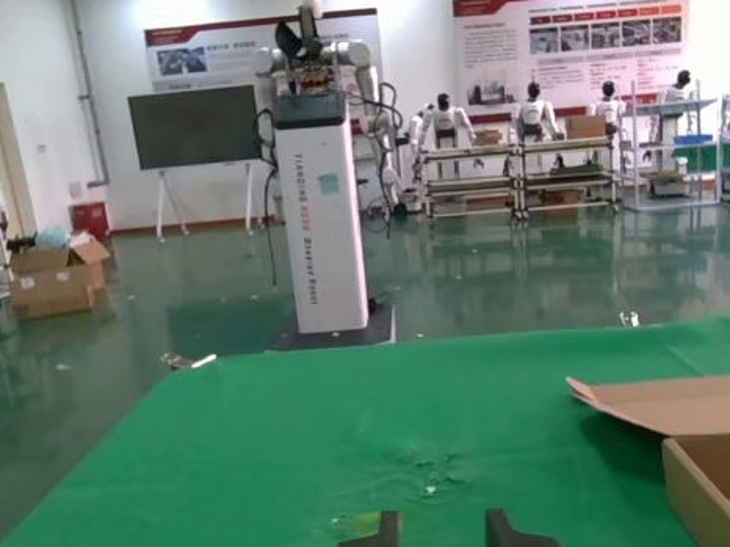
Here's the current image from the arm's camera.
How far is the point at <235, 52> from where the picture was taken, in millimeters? It's about 6734 millimeters away.
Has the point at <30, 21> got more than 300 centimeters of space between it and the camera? yes
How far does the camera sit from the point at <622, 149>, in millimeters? It's about 5901 millimeters away.
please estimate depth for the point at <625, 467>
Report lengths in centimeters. Somewhere near 54.3 centimeters.
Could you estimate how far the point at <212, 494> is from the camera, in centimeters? I'd say 57.8 centimeters.
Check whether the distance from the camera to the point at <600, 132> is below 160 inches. no
